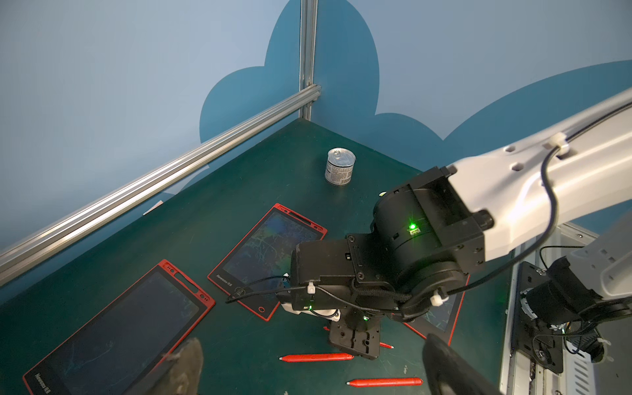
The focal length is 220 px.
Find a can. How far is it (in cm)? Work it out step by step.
Location: (341, 158)
Edges: (326, 164), (353, 169)
Size in the image = sqrt((353 - 326)^2 + (169 - 164)^2) = 27 px
Physical size ≈ 6.7 cm
Depth = focal length * physical size / size in the image = 220 * 6.7 / 27 = 54.6 cm
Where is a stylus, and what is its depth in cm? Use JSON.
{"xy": [411, 380], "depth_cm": 33.5}
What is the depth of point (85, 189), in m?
0.399
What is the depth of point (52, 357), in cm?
31.9
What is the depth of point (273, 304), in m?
0.389
